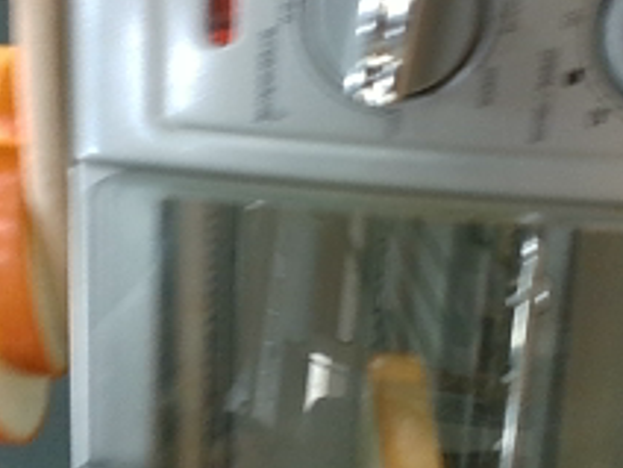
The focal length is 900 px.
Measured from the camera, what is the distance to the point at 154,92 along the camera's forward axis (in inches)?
8.07

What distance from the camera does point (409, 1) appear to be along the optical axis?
0.168 metres

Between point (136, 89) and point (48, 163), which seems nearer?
point (136, 89)

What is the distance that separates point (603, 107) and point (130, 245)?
0.116m

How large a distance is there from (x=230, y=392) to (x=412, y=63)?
0.363ft

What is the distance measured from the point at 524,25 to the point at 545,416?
10.8cm

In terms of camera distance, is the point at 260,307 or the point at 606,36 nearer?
the point at 606,36

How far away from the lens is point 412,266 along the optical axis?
225 millimetres

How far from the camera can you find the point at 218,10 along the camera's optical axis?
196 millimetres

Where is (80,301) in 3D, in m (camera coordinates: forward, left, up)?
(0.232, 0.059, -0.017)

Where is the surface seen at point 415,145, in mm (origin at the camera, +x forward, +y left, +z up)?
(199, -23, 20)

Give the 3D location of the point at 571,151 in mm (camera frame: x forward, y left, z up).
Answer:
(196, -57, 18)

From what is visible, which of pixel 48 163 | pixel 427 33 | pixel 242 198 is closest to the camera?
pixel 427 33

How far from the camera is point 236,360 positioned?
241mm

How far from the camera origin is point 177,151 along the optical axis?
0.686ft

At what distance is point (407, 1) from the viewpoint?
168mm

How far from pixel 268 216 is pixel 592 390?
95 mm

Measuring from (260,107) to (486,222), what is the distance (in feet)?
0.194

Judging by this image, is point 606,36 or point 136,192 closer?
point 606,36

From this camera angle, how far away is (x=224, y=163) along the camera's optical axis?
20.8cm

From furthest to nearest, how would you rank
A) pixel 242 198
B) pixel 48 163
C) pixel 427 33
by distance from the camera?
pixel 48 163, pixel 242 198, pixel 427 33

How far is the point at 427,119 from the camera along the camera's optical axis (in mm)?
196
